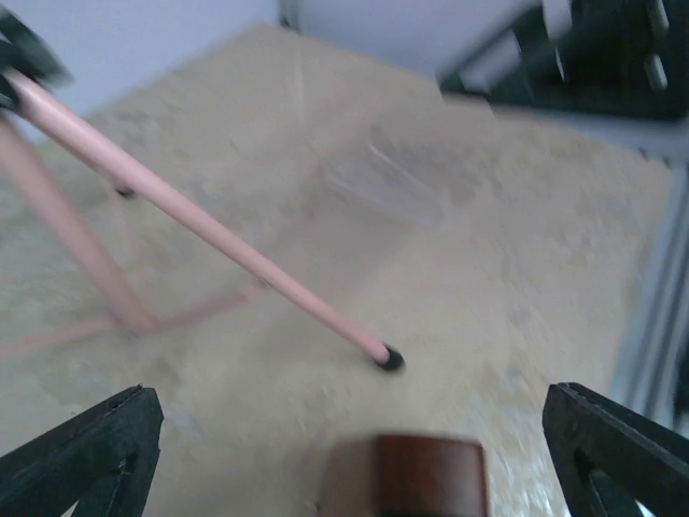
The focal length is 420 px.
- Suppose the lens faces south horizontally: is the pink stand located at (19, 162) more to the west or east of the image centre?
- East.
- Which gripper side, left or right, should face the pink leg located at (41, 110) for a sideways push, as the camera sees it?
- Left.
